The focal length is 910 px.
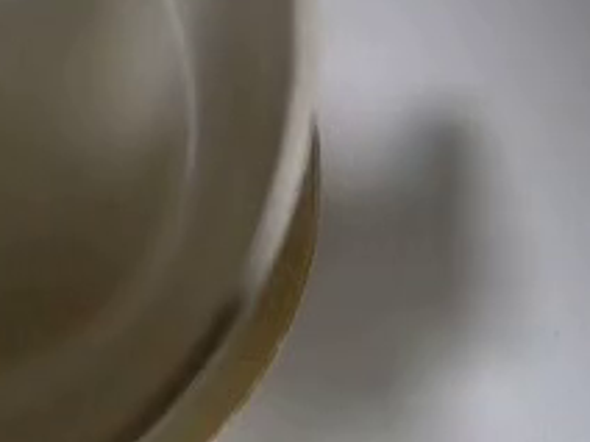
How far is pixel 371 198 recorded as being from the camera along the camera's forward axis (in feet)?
0.728

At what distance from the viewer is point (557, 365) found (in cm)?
20.8

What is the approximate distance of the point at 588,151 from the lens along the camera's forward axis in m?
0.218

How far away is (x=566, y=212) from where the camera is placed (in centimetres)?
21.5

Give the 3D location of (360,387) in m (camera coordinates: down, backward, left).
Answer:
(0.039, -0.214, -0.015)

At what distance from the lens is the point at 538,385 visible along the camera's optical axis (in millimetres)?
208

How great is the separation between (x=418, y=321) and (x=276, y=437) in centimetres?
4.3

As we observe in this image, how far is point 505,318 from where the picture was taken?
0.213m

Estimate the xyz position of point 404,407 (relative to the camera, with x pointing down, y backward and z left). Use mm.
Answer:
(43, -212, -25)

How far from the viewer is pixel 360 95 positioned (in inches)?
8.98

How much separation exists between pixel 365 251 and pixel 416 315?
19 millimetres

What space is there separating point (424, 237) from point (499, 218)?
0.018 meters

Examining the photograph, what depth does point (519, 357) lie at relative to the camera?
0.690ft

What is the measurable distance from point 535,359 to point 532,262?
0.073ft

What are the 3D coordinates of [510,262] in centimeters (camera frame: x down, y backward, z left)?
(1.0, -21.5, -4.9)

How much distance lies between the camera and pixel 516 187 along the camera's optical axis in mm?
218
